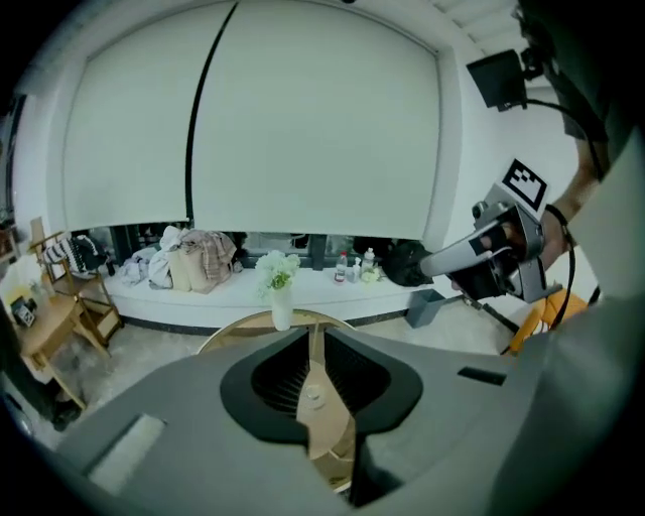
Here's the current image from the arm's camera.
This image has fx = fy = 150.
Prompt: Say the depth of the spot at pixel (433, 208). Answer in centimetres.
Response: Roughly 111.5 centimetres.

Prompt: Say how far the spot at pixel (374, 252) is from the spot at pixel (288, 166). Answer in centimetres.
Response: Roughly 94.6 centimetres.

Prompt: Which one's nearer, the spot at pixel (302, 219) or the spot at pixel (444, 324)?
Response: The spot at pixel (302, 219).

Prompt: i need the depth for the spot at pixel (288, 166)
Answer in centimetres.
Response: Roughly 80.5 centimetres.

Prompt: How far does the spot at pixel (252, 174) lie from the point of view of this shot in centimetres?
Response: Roughly 77.6 centimetres.

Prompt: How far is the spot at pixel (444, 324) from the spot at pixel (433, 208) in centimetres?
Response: Roughly 108.7 centimetres.

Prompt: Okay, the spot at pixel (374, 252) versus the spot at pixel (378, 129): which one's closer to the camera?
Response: The spot at pixel (378, 129).

